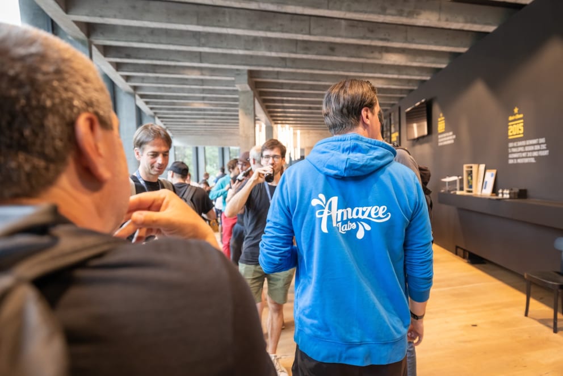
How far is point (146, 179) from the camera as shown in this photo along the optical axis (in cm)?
204

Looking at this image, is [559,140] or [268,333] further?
[559,140]

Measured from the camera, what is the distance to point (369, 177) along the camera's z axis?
1.16 m

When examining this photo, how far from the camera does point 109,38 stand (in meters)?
5.07

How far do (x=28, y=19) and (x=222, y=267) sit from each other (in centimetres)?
636

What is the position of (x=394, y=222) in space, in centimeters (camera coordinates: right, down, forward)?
(44, 14, 114)

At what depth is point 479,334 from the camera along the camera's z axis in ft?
9.07

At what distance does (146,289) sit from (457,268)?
5440 mm

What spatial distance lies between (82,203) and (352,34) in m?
5.39

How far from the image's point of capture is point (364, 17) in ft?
14.0

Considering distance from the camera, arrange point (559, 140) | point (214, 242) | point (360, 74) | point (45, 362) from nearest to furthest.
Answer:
point (45, 362)
point (214, 242)
point (559, 140)
point (360, 74)

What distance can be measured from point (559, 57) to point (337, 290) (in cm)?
410

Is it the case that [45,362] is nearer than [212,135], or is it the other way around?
[45,362]

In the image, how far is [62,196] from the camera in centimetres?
41

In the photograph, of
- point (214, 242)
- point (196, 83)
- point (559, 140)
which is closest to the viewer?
point (214, 242)

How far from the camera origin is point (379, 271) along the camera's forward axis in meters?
1.15

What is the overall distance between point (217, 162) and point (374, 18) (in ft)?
52.0

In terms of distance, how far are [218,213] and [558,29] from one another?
6652 mm

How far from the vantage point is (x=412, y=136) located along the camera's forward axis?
731cm

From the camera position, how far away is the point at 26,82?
36 cm

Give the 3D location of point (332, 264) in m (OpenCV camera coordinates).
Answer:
(0.20, 0.30, 1.15)

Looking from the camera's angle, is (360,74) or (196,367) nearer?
(196,367)

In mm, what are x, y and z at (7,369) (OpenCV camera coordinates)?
(-242, 160, 257)
